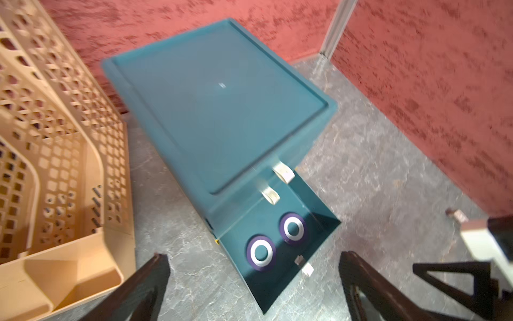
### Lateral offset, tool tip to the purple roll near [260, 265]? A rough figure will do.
Right 1 centimeter

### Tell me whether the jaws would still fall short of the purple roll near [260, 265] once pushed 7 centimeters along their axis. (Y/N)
Y

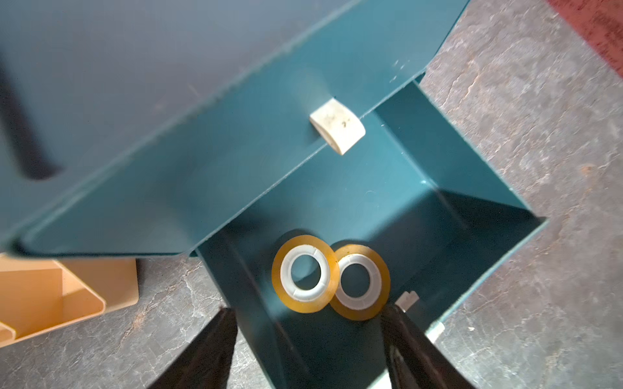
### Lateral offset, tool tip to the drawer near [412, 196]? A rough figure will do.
Right 9 centimeters

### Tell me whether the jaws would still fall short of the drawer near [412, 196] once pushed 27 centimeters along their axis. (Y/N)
N

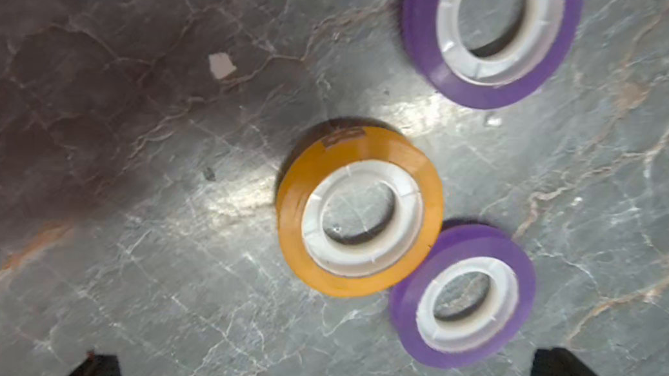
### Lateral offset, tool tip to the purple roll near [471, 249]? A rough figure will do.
Right 5 centimeters

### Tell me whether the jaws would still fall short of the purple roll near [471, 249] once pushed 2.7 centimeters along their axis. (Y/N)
Y

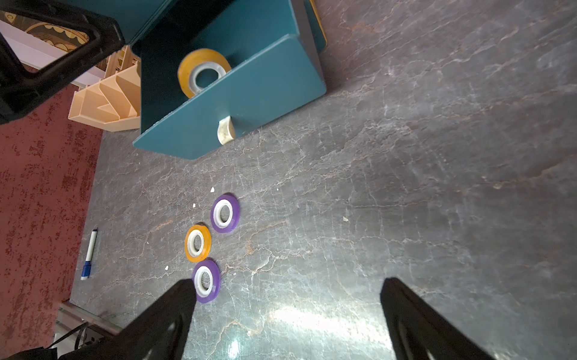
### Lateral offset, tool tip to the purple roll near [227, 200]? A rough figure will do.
Left 9 centimeters

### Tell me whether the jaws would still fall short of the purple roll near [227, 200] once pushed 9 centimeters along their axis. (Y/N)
Y

